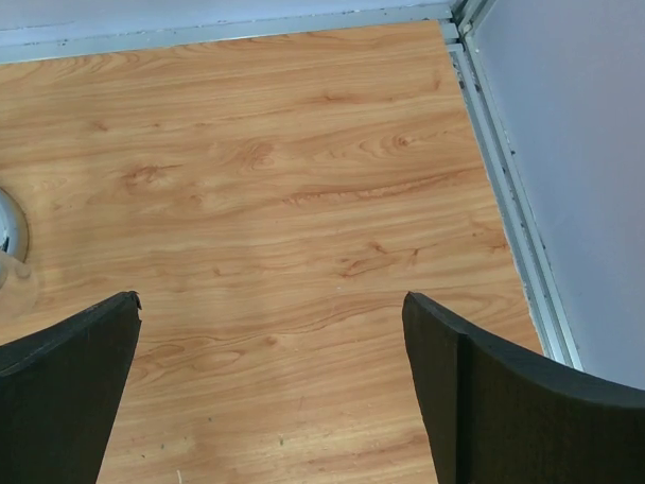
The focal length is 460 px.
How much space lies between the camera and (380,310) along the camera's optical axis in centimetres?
45.0

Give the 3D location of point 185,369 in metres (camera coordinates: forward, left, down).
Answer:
(0.405, 0.125, 0.116)

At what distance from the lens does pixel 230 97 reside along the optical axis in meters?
0.486

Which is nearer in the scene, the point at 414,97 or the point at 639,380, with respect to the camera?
the point at 639,380

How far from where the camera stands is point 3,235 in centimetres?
39.0

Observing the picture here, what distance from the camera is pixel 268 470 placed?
0.394 metres

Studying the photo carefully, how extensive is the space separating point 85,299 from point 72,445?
0.347 m

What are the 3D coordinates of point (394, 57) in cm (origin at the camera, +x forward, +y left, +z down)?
(53.3, -8.1, -21.2)

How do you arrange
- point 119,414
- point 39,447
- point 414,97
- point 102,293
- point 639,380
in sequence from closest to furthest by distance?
point 39,447 < point 119,414 < point 102,293 < point 639,380 < point 414,97

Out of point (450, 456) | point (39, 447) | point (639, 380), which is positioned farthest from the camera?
point (639, 380)

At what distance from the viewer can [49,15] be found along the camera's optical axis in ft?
1.493

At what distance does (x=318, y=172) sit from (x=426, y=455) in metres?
0.290

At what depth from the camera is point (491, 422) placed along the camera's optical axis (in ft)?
0.289

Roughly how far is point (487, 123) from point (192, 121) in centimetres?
33.7

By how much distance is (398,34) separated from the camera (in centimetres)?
54.3

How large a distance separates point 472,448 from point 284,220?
1.228ft

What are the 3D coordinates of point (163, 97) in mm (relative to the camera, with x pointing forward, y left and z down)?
(473, 169, -154)

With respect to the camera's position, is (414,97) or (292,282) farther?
(414,97)

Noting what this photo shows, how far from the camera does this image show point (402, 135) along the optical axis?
0.506 metres

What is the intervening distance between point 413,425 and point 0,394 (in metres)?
0.403

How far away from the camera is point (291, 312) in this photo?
43.4 cm

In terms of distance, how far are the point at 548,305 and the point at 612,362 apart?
0.254 feet

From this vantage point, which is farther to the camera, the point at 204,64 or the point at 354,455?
the point at 204,64
